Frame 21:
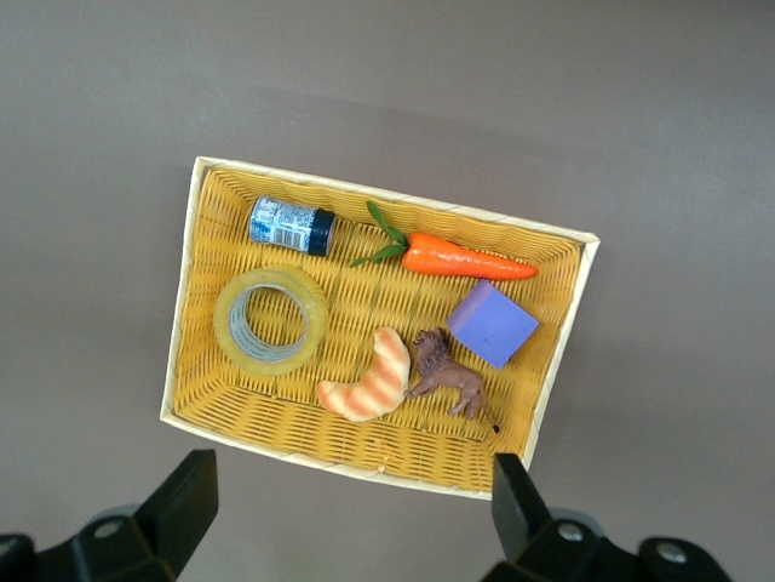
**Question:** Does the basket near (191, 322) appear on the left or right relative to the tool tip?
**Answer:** Left

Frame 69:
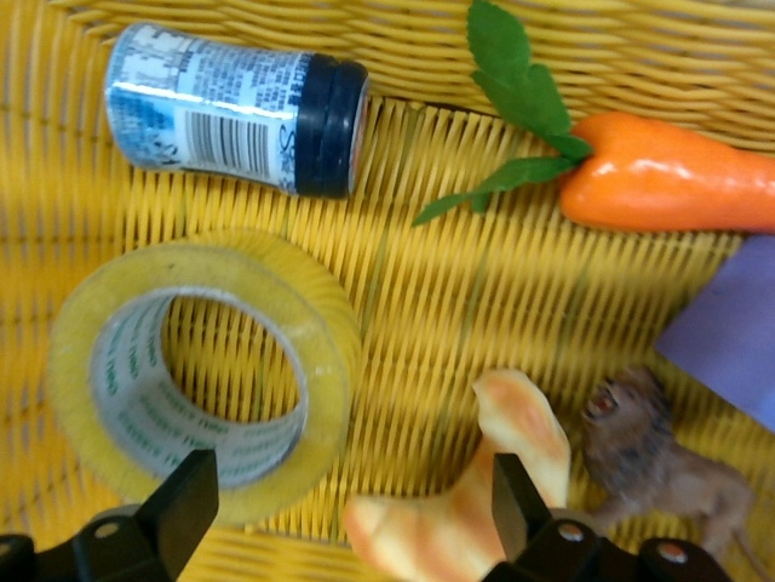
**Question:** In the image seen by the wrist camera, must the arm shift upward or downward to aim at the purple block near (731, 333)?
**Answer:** Up

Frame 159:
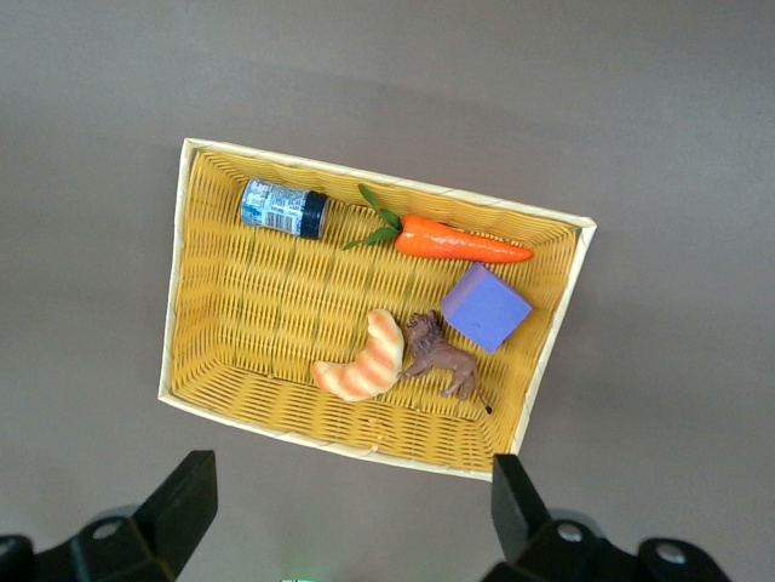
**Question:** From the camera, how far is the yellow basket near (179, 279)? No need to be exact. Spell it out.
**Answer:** Forty-seven centimetres

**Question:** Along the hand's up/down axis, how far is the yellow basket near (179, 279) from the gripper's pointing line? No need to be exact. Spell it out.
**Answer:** Four centimetres up

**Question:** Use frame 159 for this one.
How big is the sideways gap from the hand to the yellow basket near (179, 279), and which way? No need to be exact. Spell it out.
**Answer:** Twenty centimetres left

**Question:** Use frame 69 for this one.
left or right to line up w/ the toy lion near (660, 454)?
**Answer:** Right

